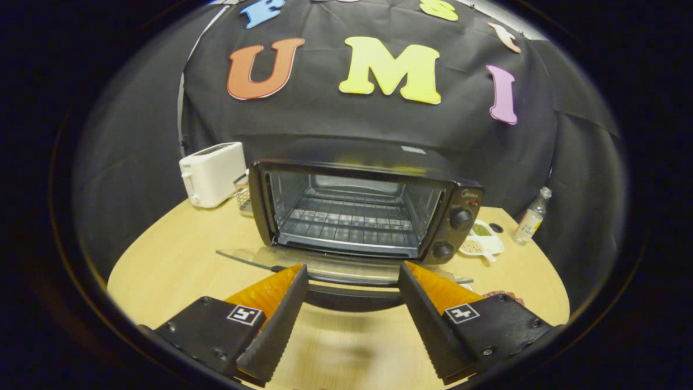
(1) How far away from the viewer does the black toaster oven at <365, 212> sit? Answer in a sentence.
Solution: The black toaster oven at <365, 212> lies at roughly 0.397m from the camera.
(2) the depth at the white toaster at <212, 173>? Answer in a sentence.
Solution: The distance between the camera and the white toaster at <212, 173> comes out to 0.395m.
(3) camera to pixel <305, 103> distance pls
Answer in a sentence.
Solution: The camera is separated from pixel <305, 103> by 0.528m.
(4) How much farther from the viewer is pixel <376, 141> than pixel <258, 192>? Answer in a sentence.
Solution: Behind pixel <258, 192>, at a greater camera distance, sits pixel <376, 141>, by 0.328m.
